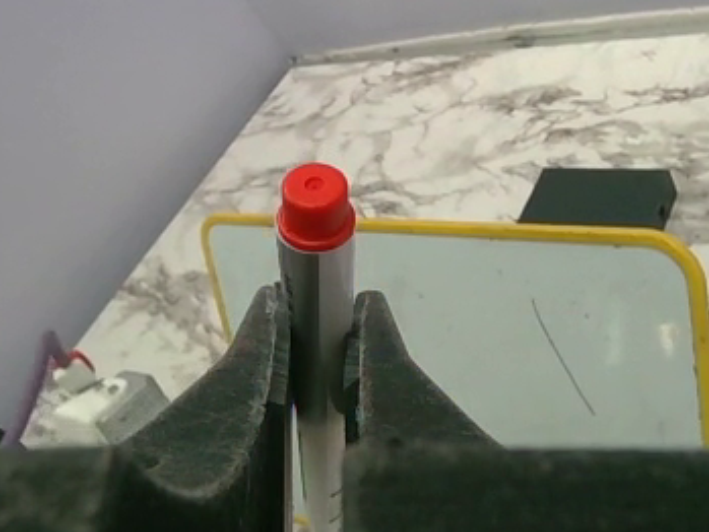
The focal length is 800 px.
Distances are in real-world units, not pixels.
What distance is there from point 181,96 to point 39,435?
0.42 meters

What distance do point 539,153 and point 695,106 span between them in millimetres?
128

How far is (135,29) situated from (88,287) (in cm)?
29.9

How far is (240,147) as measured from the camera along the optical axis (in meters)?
0.95

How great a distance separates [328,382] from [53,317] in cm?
80.9

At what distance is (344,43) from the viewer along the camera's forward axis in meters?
0.99

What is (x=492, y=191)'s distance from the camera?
66.7 cm

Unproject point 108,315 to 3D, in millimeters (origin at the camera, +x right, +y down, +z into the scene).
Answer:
(-260, 52, 852)

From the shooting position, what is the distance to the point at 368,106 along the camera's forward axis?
0.86 meters

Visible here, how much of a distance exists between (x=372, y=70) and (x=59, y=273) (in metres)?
0.41

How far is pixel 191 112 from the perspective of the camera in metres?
0.97

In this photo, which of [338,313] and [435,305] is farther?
[435,305]

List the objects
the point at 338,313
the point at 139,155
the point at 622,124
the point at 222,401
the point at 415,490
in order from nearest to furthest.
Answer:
the point at 415,490 < the point at 222,401 < the point at 338,313 < the point at 622,124 < the point at 139,155

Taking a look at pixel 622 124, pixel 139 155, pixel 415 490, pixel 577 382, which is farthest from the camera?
pixel 139 155

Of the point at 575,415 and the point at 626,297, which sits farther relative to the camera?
the point at 575,415

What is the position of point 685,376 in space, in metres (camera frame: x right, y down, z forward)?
(0.127, 0.042, 0.305)

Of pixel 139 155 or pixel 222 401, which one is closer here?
pixel 222 401

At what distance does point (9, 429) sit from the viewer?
844 millimetres

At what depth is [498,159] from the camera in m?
0.69

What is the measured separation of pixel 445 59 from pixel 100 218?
1.385 feet

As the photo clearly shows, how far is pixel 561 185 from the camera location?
593mm

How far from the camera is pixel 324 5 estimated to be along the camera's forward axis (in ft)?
3.12

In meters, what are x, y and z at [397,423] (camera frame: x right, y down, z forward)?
(0.005, 0.017, 0.089)
